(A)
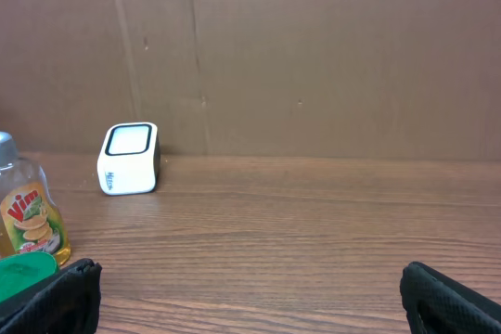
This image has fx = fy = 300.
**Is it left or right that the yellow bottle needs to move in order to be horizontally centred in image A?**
Right.

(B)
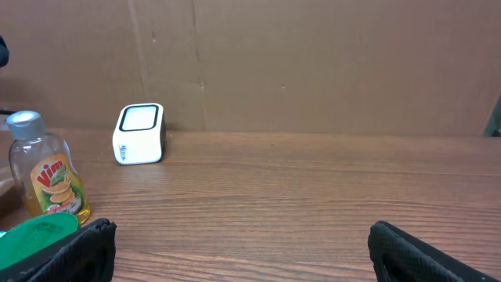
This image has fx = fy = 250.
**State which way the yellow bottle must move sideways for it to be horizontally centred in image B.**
Right.

